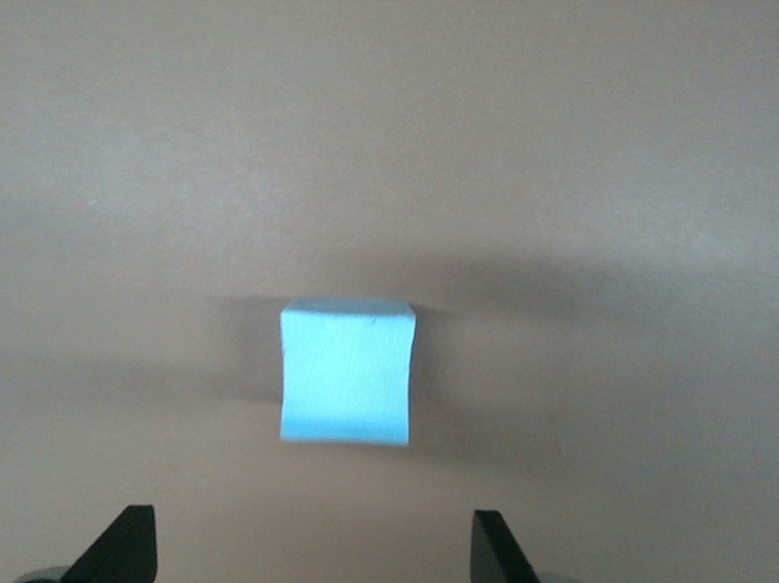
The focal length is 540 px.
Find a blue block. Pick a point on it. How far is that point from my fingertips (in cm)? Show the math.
Where the fingertips would meet: at (314, 541), depth ≈ 16.4 cm
Blue block: at (345, 346), depth ≈ 23.2 cm
Ahead = object depth - fingertip depth = 23.2 - 16.4 = 6.8 cm
Right of the fingertips ≈ 0.9 cm
Down from the fingertips ≈ -5.9 cm
Total distance = √(ahead² + right² + down²) = √(6.8² + 0.9² + (-5.9)²) = 9.0 cm
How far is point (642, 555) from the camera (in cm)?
31.2
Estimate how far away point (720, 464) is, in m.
0.301
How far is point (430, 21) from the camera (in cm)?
26.5
